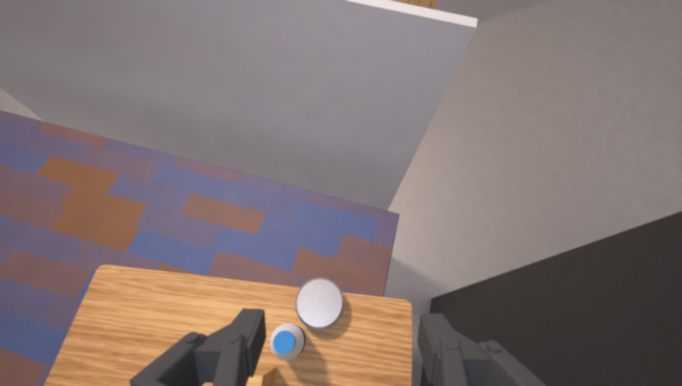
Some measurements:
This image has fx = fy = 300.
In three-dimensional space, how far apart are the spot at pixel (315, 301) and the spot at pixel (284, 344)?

10.4 cm

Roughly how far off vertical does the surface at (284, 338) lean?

90°

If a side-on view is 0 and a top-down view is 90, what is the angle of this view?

65°

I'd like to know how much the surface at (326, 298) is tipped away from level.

0°

